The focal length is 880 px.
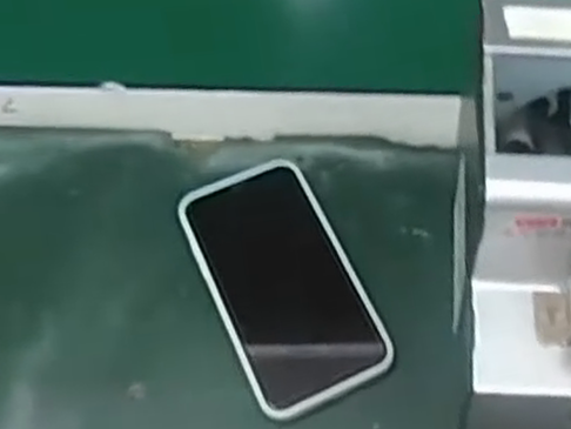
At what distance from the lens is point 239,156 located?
54.5 cm

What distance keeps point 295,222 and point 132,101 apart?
158mm

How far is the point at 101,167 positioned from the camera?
0.555 m

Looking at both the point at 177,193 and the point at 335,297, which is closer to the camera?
the point at 335,297

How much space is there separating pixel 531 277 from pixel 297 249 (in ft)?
0.492

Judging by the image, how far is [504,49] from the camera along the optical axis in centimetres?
39.9

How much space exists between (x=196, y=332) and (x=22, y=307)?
0.097 metres

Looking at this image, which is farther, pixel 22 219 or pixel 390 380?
pixel 22 219

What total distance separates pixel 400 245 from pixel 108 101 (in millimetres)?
226

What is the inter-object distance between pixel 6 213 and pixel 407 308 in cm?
23.8

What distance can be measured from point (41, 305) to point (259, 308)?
119mm

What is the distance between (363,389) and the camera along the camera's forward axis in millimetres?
461

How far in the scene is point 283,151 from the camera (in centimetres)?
54.3

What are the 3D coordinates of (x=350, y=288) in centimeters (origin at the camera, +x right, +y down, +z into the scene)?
(3.6, 4.0, 48.7)

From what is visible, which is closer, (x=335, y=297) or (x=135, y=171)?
(x=335, y=297)

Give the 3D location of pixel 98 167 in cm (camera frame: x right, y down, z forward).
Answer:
(-11.2, -3.0, 55.6)

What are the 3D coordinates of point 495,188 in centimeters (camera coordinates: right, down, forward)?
(8.6, -1.0, 35.5)

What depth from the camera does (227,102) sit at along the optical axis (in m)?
0.607

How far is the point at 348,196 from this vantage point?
0.520m

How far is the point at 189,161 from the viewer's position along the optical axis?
1.798 ft

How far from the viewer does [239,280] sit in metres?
0.498
